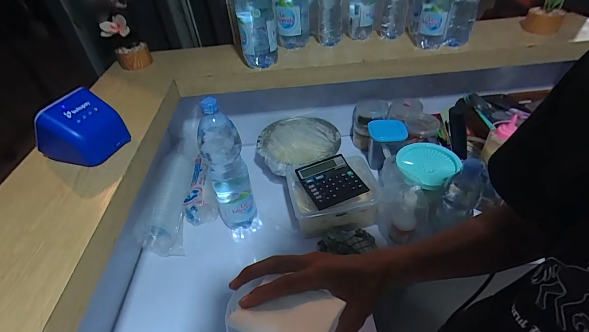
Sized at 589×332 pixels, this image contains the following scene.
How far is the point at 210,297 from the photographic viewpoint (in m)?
0.66

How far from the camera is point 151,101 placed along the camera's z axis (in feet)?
2.17

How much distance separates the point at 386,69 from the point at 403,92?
253 mm

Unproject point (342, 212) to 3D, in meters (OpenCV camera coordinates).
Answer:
(0.105, 0.103, 0.687)

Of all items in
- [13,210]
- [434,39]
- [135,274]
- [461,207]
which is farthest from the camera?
[434,39]

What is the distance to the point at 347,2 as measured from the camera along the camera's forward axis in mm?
880

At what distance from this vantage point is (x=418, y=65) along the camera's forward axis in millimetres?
754

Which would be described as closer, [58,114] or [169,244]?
[58,114]

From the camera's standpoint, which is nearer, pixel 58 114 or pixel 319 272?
pixel 319 272

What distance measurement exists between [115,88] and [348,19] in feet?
2.14

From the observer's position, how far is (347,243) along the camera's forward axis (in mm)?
669

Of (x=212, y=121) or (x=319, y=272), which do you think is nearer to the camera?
(x=319, y=272)

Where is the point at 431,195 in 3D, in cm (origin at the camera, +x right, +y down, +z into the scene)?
(29.1, 6.2, 66.2)

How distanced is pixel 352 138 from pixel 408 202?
0.46 metres

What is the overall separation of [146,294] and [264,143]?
0.46 metres

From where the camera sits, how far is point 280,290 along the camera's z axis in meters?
0.31

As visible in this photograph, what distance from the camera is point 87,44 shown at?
2.818ft

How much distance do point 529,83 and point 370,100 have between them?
504 mm

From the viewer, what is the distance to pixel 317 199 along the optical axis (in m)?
0.68

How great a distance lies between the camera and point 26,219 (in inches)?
17.29

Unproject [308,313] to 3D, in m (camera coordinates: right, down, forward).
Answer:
(0.013, 0.139, 0.294)

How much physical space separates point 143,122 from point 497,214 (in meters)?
0.62

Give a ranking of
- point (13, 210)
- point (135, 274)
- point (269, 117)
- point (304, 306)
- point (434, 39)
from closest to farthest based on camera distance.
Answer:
1. point (304, 306)
2. point (13, 210)
3. point (135, 274)
4. point (434, 39)
5. point (269, 117)
